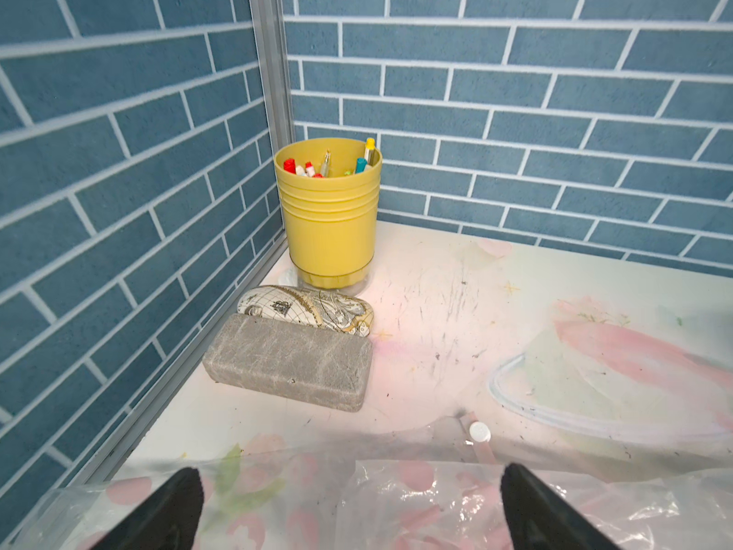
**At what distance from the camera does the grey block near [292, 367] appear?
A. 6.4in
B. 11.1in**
B

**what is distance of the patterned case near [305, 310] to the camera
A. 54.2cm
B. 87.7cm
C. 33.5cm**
C

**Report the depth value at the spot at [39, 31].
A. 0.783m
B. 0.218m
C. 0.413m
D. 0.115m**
B

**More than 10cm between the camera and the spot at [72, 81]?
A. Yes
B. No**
A

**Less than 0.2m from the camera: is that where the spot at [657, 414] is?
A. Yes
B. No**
B

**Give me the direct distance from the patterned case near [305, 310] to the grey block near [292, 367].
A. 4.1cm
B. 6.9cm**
B

